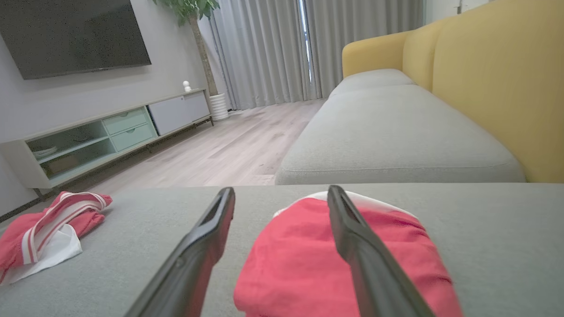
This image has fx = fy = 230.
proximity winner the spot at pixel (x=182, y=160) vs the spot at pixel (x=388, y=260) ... The spot at pixel (x=388, y=260).
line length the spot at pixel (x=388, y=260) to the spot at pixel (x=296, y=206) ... 0.19 m.
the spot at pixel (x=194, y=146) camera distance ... 2.36 m.
